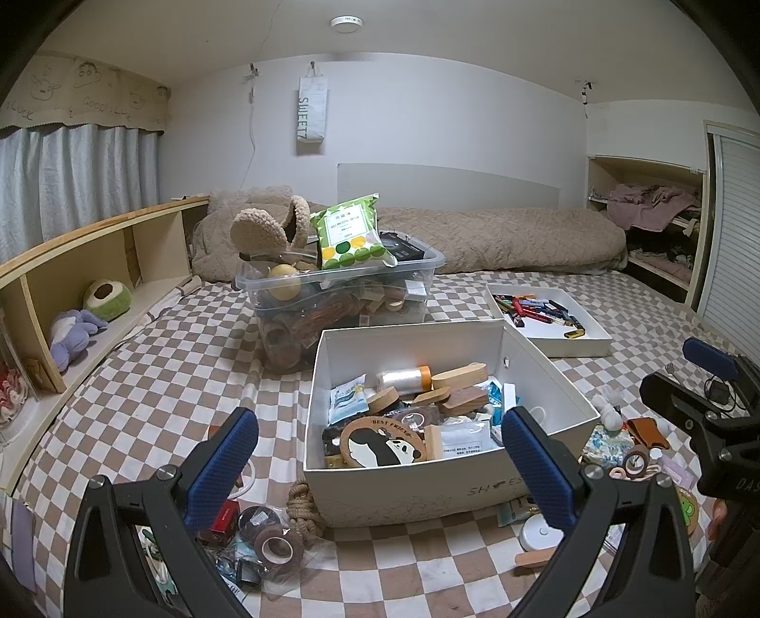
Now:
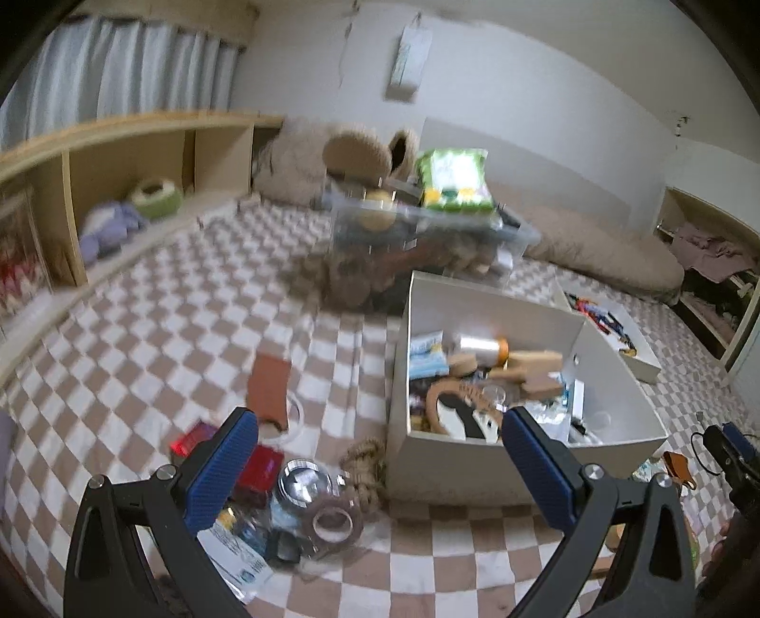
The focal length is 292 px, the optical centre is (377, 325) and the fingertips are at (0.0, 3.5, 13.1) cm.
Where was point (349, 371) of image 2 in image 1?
[289, 426]
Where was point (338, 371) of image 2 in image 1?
[280, 427]
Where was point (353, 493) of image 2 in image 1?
[293, 525]
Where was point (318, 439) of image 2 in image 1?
[268, 487]
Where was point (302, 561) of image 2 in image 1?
[264, 583]
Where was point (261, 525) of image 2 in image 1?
[226, 557]
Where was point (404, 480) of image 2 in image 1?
[331, 509]
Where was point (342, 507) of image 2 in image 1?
[280, 536]
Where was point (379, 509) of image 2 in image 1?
[320, 535]
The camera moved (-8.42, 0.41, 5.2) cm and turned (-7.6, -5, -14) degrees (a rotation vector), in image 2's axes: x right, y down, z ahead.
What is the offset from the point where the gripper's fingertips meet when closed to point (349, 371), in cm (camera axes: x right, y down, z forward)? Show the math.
Same point in image 1: (289, 426)
Lens distortion: too large to triangulate
Depth ≈ 38.0 cm
Right of the camera = (x - centre x) * depth / focal length = (349 - 377) * 38.0 / 292 = -3.6 cm
Down from the camera = (y - centre y) * depth / focal length = (371 - 325) * 38.0 / 292 = 6.0 cm
From the fingertips = (right, down, depth) - fingertips = (-3.6, 6.0, 38.0) - (0.0, 3.5, 13.1) = (-3.6, 2.5, 24.9) cm
Between the fingers? no
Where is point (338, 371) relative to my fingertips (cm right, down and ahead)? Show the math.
Same point in image 1: (280, 427)
Lens distortion: too large to triangulate
Depth ≈ 37.7 cm
Right of the camera = (x - centre x) * depth / focal length = (338 - 377) * 37.7 / 292 = -5.0 cm
Down from the camera = (y - centre y) * depth / focal length = (371 - 325) * 37.7 / 292 = 5.9 cm
From the fingertips = (right, down, depth) - fingertips = (-5.0, 5.9, 37.7) - (0.0, 3.5, 13.1) = (-5.0, 2.4, 24.6) cm
Between the fingers? no
